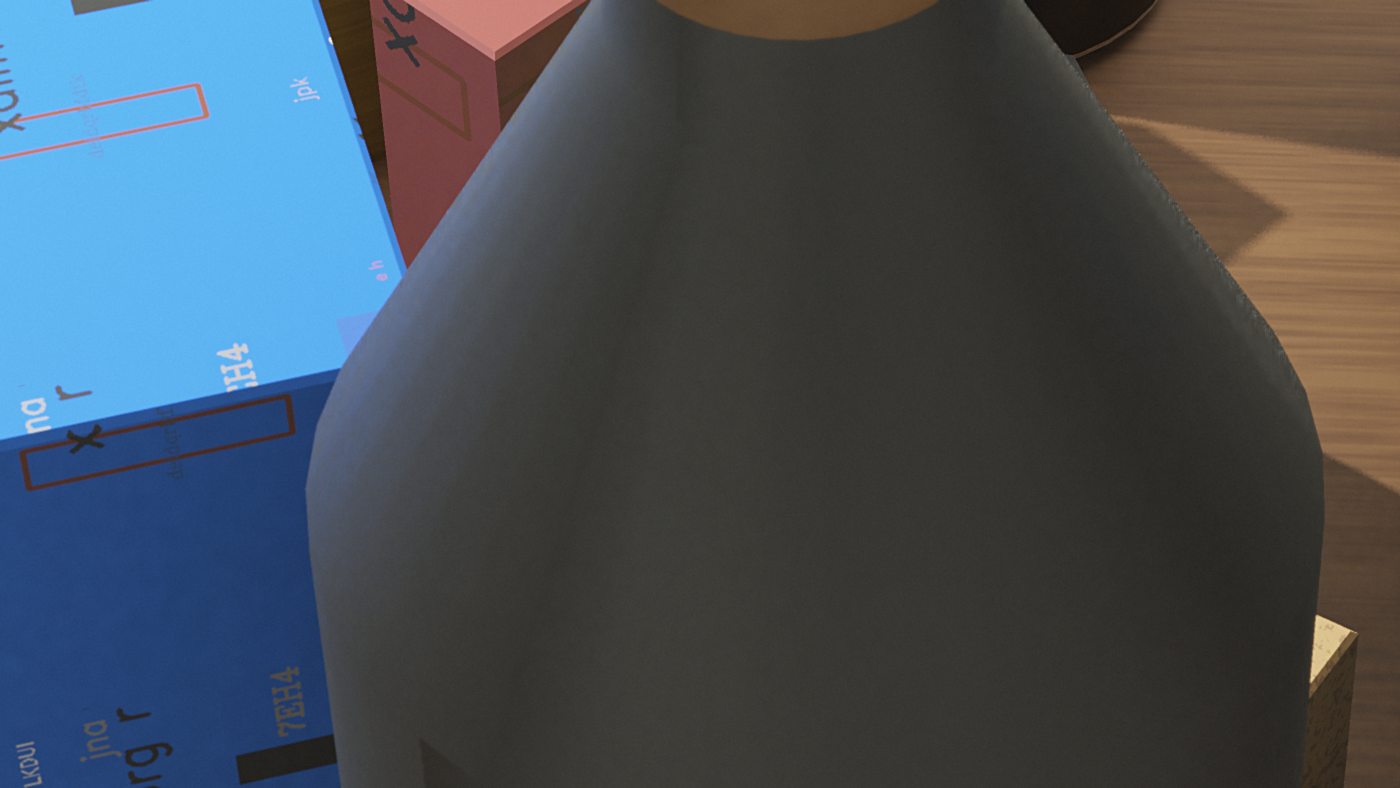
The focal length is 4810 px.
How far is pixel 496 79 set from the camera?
0.697m

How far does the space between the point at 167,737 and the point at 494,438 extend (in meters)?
0.109

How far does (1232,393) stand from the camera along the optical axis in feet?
1.309

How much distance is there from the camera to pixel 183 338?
45.9 centimetres

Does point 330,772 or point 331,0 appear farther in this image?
point 331,0

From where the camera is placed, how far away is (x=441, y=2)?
2.306ft

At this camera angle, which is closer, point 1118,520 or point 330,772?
point 1118,520

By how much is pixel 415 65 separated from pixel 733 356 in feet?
1.133

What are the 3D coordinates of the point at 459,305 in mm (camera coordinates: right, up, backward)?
(-20, 7, -392)

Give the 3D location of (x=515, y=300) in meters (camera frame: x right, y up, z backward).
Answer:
(-0.015, 0.007, -0.385)

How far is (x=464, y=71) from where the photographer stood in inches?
27.67

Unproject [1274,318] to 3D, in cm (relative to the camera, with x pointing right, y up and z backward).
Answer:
(9.0, 1.2, -75.7)

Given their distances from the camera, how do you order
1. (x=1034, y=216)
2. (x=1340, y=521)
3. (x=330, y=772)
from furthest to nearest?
(x=1340, y=521), (x=330, y=772), (x=1034, y=216)

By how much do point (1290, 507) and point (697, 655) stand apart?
56 millimetres

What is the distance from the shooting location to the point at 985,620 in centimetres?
38.1

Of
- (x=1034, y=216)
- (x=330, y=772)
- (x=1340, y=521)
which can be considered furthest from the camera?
(x=1340, y=521)

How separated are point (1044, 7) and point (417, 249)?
116mm

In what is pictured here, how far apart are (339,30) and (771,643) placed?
0.394m

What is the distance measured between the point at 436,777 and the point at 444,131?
327mm

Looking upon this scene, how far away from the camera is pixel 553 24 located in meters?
0.700

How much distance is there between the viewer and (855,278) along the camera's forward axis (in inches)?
14.59

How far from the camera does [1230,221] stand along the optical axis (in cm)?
77.3

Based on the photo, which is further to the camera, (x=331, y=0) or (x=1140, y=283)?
(x=331, y=0)
